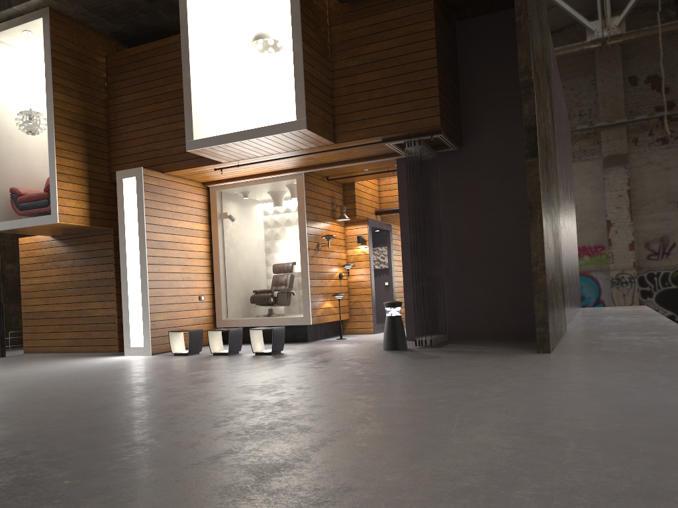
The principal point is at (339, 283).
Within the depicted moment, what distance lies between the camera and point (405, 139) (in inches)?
328

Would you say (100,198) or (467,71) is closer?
(467,71)

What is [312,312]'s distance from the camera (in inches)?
408

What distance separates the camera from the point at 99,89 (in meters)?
10.4

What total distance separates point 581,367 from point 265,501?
4196 millimetres

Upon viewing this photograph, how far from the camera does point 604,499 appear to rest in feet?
7.26

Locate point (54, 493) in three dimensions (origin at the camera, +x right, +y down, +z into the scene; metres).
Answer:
(-1.28, 0.95, 2.65)

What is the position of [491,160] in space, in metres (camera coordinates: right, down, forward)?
(2.38, -1.92, 9.14)

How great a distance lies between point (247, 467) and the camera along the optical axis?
289 centimetres

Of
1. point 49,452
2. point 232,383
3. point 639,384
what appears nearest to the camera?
point 49,452

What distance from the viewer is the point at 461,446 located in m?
3.07

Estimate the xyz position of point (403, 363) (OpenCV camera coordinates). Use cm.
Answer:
(74, 92, 671)

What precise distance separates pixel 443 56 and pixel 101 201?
6243 mm

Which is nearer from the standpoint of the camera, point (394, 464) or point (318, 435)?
point (394, 464)

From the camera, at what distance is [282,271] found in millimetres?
11965

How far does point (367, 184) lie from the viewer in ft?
40.9

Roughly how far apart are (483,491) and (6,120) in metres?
10.9

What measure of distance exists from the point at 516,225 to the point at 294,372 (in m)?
4.52

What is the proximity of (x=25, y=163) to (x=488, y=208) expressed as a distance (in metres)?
8.21

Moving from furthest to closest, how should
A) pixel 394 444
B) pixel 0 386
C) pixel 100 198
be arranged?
pixel 100 198
pixel 0 386
pixel 394 444

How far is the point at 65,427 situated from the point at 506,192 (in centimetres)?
711

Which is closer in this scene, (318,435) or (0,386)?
(318,435)

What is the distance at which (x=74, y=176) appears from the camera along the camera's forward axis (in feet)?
32.1
